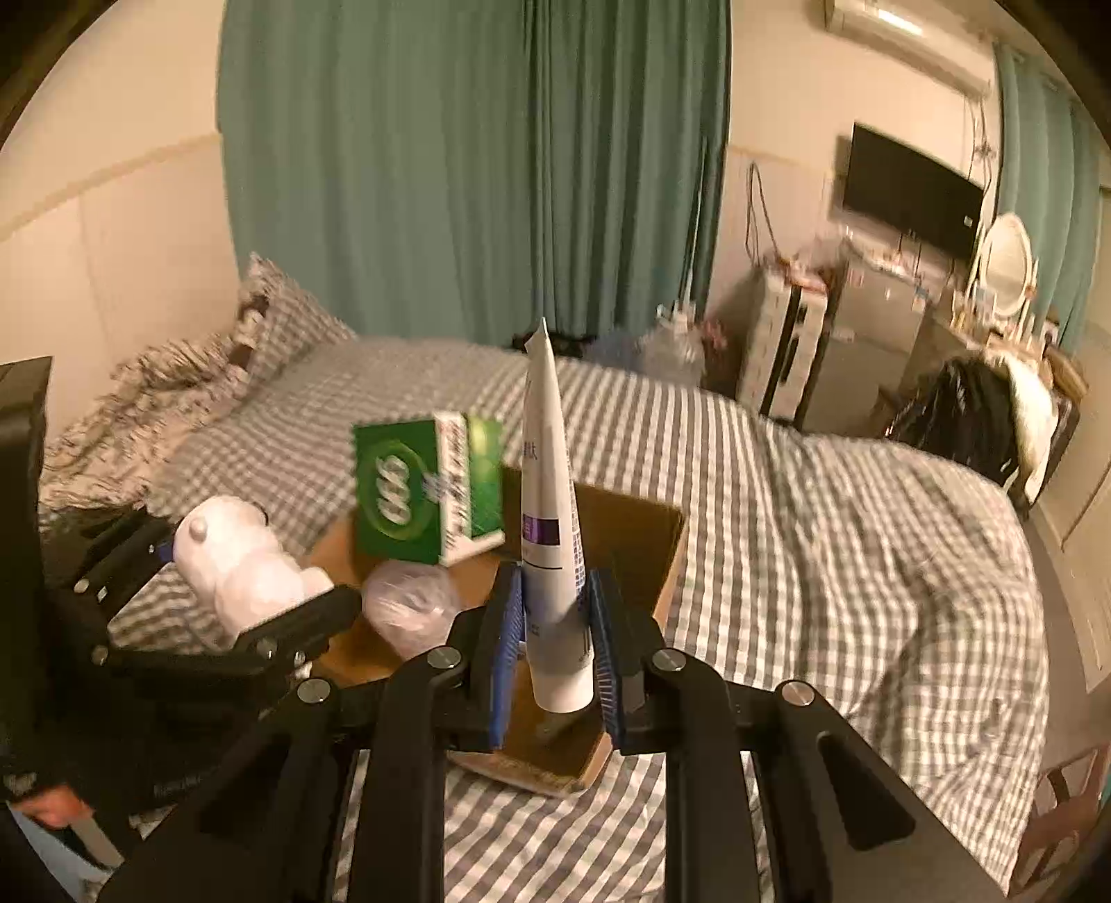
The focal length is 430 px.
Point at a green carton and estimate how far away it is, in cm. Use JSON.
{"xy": [425, 478], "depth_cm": 24.7}
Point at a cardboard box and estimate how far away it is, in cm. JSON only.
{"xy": [634, 537], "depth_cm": 30.5}
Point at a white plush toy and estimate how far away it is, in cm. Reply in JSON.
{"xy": [229, 556], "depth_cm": 12.5}
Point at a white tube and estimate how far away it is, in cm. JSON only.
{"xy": [557, 641], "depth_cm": 11.6}
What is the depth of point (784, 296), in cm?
136.4
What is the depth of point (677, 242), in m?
1.841
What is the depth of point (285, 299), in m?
0.593
